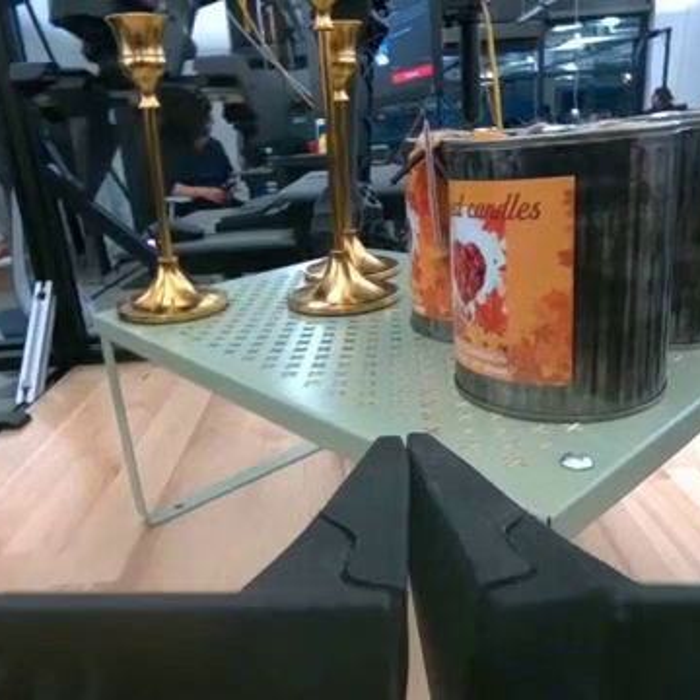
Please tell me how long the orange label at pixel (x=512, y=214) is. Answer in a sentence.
I'd say 5.7 cm.

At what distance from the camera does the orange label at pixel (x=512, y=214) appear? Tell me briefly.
Somewhere near 17.1 cm.

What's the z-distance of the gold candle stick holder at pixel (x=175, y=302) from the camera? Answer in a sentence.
The depth is 36.6 cm.

